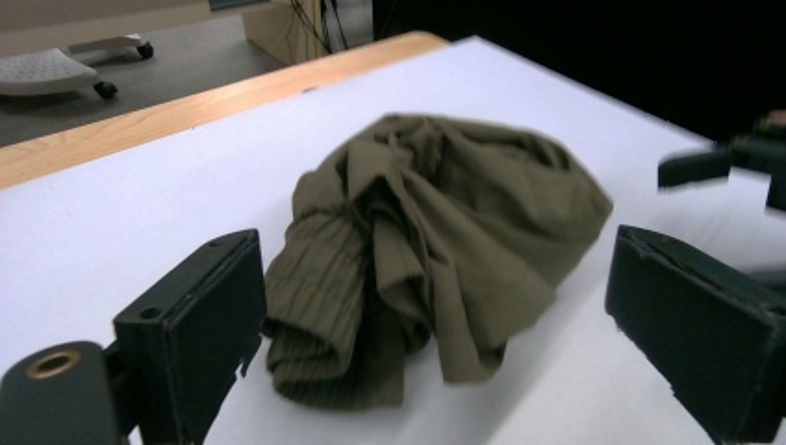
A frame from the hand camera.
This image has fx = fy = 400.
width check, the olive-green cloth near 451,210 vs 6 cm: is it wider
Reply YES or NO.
YES.
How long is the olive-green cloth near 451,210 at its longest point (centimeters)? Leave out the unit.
17.7
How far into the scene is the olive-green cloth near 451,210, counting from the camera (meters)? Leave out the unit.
0.170
